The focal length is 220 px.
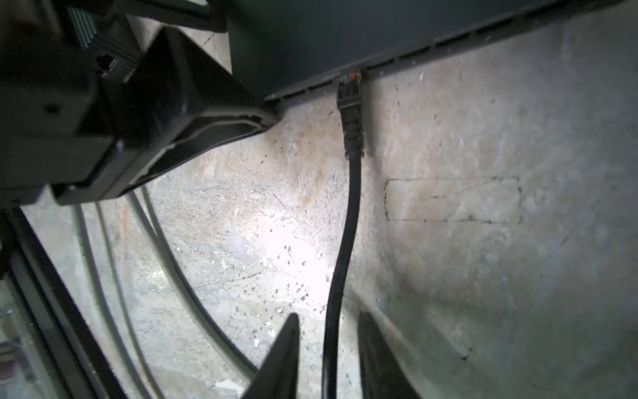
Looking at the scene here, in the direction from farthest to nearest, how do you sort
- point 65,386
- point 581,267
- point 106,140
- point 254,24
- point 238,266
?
point 65,386 > point 238,266 > point 254,24 > point 581,267 > point 106,140

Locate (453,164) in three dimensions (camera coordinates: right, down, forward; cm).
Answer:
(5.6, -1.3, 10.0)

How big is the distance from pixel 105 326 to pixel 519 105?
30.5 centimetres

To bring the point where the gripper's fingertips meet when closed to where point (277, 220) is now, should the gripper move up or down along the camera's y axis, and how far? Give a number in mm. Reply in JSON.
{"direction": "up", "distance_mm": 37}

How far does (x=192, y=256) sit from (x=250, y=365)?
11.2cm

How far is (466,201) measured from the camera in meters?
0.099

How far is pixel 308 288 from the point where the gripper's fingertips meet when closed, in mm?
30

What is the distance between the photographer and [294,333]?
0.268 feet

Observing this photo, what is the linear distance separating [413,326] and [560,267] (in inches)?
2.45

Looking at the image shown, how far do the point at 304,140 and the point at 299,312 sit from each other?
0.294 ft

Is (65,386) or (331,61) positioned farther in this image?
(65,386)

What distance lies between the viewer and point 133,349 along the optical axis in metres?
0.170

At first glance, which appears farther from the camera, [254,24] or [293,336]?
[254,24]

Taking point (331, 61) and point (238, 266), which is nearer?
point (331, 61)

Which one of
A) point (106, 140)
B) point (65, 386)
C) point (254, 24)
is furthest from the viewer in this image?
point (65, 386)

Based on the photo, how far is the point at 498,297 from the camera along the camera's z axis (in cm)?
9.4

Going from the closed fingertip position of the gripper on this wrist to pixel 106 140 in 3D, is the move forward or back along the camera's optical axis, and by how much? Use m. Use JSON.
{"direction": "back", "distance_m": 0.032}

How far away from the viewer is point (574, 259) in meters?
0.086

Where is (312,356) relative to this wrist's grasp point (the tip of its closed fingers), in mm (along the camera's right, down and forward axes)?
(-7, 31, 27)

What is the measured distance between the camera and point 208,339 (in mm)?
144

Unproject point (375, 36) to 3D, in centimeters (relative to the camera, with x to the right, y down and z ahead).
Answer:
(1.8, -5.9, 8.8)

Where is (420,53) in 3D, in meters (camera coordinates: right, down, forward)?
(0.041, -0.059, 0.100)

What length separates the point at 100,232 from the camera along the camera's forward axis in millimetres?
188

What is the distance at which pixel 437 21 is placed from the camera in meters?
0.081

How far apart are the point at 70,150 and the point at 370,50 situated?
0.102 meters

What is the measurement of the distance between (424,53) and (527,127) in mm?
52

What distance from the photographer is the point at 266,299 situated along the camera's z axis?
0.132 m
